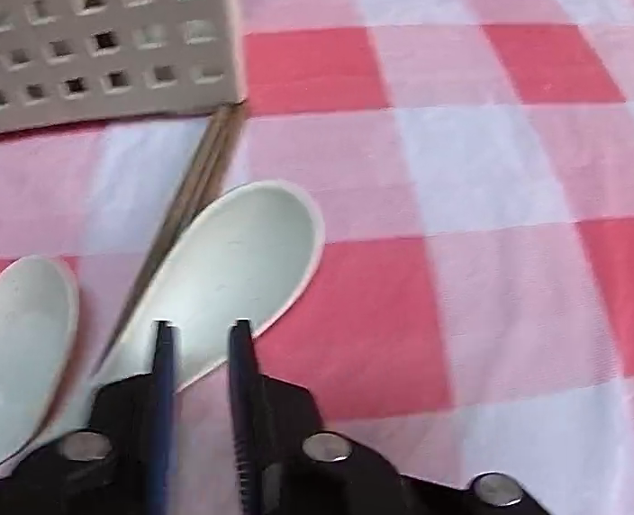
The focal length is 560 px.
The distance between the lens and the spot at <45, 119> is 8 inches.
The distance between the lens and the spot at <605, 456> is 6 inches.
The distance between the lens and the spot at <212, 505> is 5 inches.
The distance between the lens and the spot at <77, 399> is 6 inches.
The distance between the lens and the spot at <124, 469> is 3 inches.
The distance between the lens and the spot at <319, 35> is 9 inches.
